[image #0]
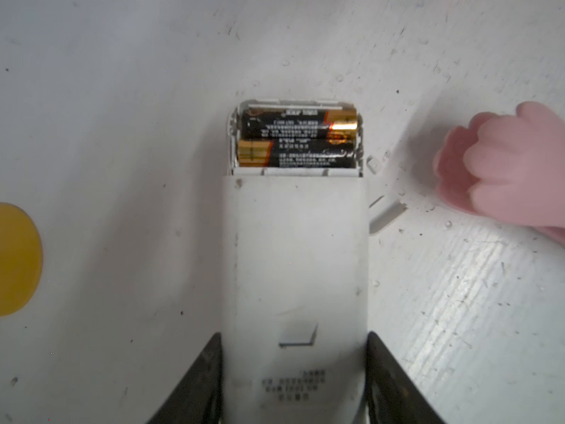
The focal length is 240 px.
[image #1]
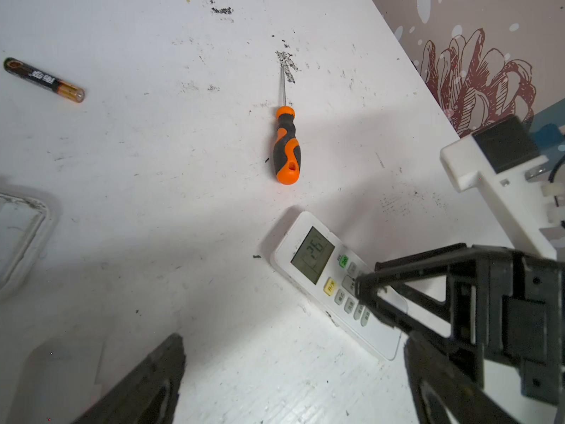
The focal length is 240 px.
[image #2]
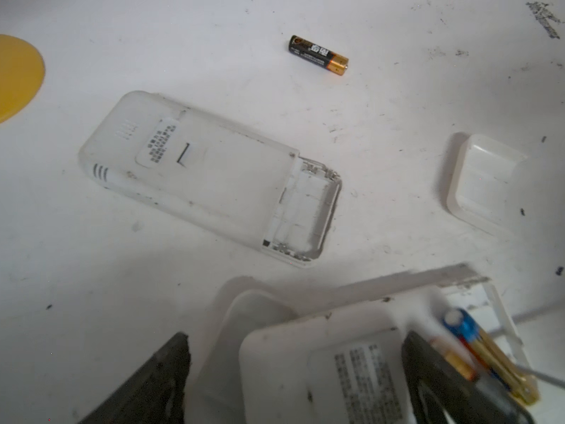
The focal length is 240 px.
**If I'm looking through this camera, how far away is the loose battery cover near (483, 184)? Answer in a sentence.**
The loose battery cover near (483, 184) sits 13.9 centimetres from the camera.

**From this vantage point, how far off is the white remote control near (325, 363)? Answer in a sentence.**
From the look of it, the white remote control near (325, 363) is 9.6 centimetres from the camera.

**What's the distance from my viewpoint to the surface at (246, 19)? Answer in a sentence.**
Relative to the camera, the surface at (246, 19) sits at a depth of 18.0 centimetres.

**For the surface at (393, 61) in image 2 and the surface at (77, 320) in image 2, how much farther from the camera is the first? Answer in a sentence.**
With the surface at (77, 320) in image 2 set to zero depth, the surface at (393, 61) in image 2 sits at 6.0 centimetres.

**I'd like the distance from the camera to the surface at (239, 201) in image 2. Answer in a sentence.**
From where the picture was taken, the surface at (239, 201) in image 2 is about 11.6 centimetres away.

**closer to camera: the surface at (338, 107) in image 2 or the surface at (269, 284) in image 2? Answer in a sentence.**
From the camera's viewpoint, the closer of the surface at (338, 107) in image 2 and the surface at (269, 284) in image 2 is the surface at (269, 284) in image 2.

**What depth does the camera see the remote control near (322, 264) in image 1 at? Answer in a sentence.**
The distance between the camera and the remote control near (322, 264) in image 1 comes out to 19.7 centimetres.

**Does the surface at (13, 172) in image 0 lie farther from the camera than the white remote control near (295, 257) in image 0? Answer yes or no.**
yes

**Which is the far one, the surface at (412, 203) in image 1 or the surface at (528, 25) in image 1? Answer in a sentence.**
In terms of distance to the camera, between the surface at (412, 203) in image 1 and the surface at (528, 25) in image 1 the larger belongs to the surface at (528, 25) in image 1.

